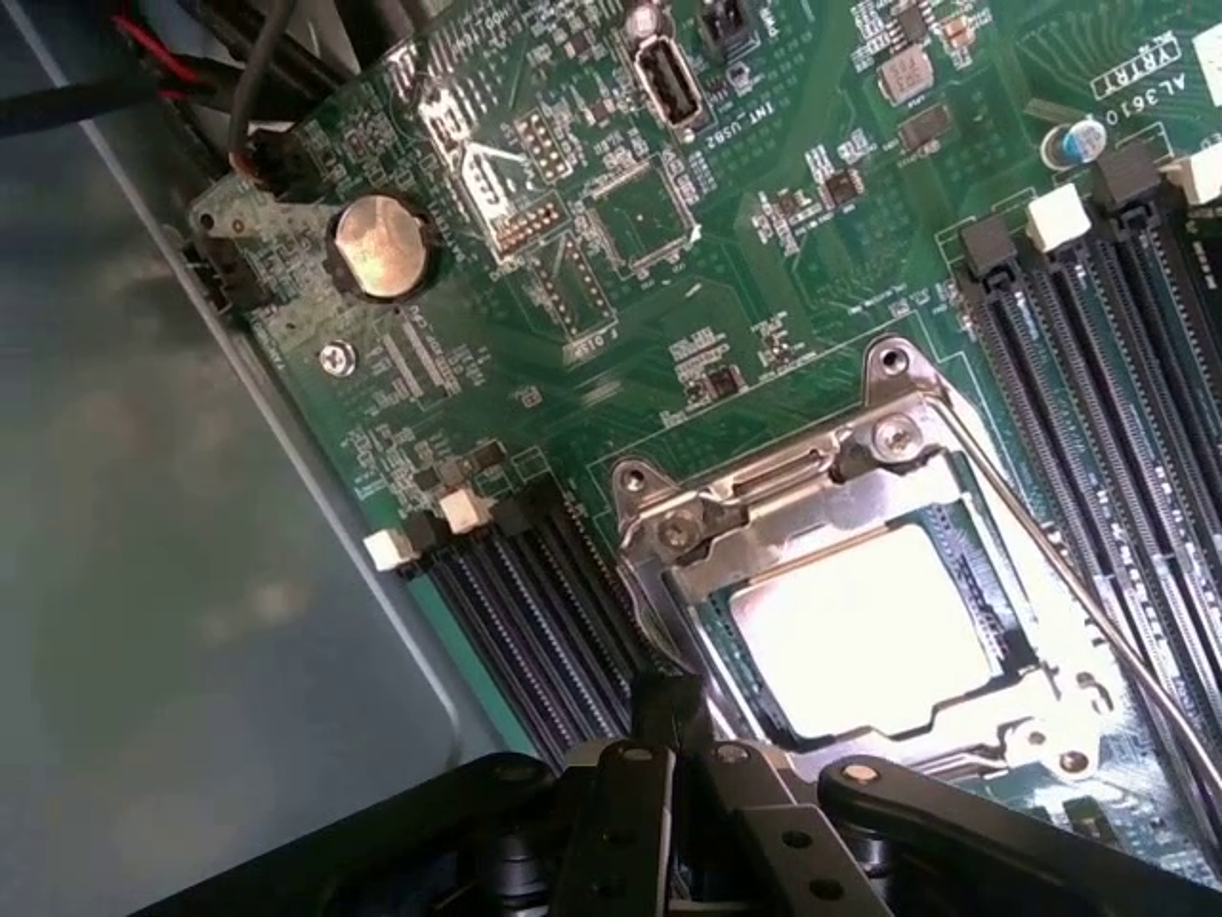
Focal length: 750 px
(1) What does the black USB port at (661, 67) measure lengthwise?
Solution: Around 15 millimeters.
